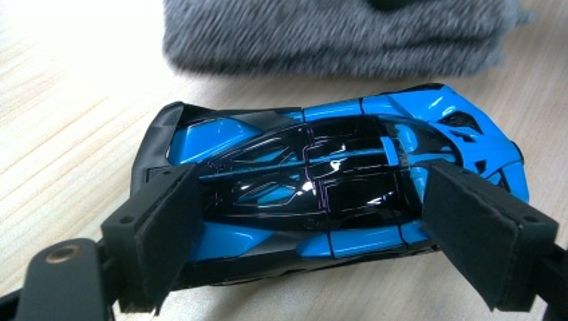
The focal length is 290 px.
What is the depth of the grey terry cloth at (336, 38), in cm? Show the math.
True size ≈ 15.1 cm
Edge pixels: (164, 38), (501, 38)
Size in pixels = 501 − 164 = 337 px
Depth = focal length × true size ÷ size in pixels = 290 × 15.1 ÷ 337 = 13.0 cm
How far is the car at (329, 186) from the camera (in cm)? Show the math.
True size ≈ 5.5 cm
Edge pixels: (322, 105), (336, 265)
Size in pixels = √((336 − 322)² + (265 − 105)²) = 161 px
Depth = focal length × true size ÷ size in pixels = 290 × 5.5 ÷ 161 = 9.9 cm
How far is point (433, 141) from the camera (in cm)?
10.1
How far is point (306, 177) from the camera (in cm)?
9.1
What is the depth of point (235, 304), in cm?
11.2
